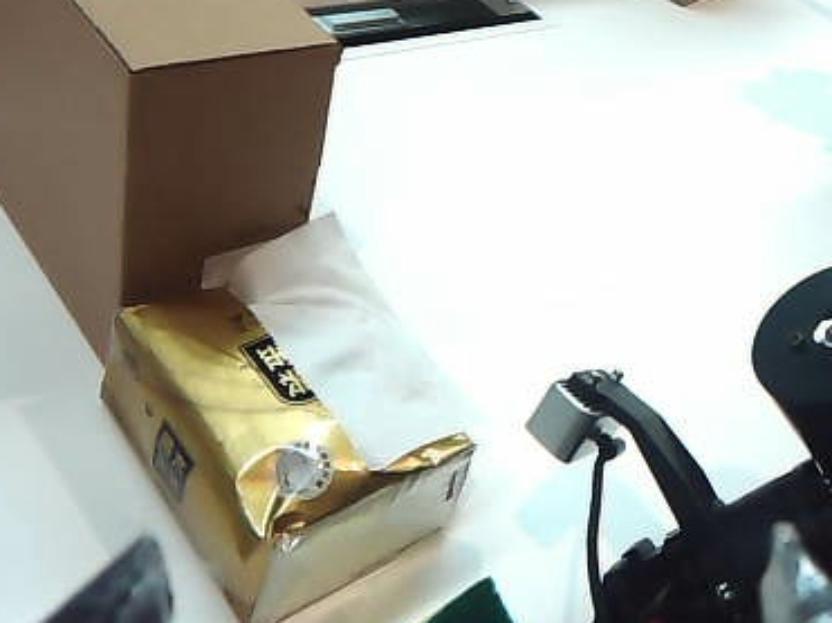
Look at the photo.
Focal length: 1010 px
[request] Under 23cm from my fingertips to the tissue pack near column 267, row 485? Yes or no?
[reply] No
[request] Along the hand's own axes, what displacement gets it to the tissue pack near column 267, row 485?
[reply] Left 10.5cm / down 21.2cm / forward 21.4cm
